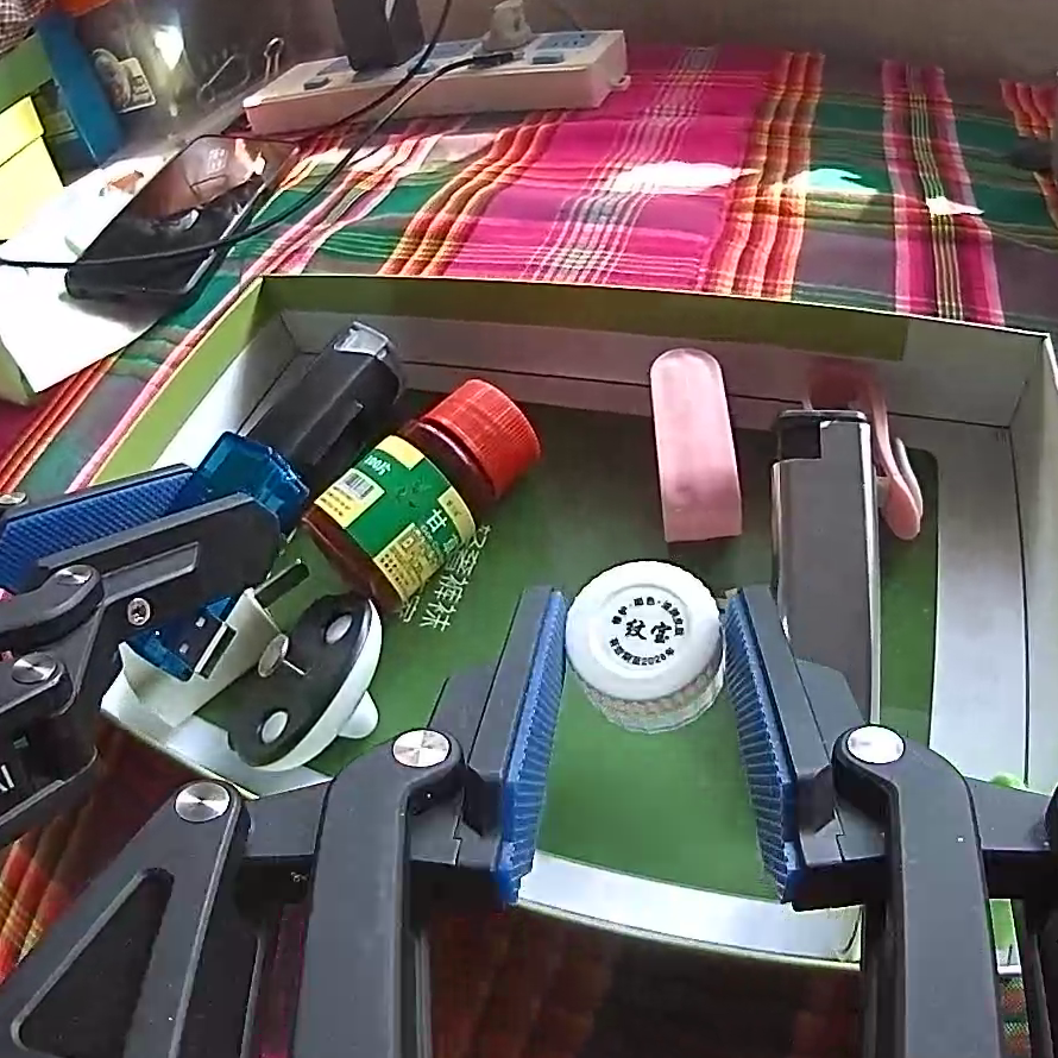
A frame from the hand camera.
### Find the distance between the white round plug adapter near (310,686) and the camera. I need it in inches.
5.2

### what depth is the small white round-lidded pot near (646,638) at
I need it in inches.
4.7

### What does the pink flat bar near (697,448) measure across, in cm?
1.8

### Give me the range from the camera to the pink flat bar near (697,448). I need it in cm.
16.6

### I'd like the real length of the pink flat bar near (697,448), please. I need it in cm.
4.8

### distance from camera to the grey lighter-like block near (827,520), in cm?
14.7

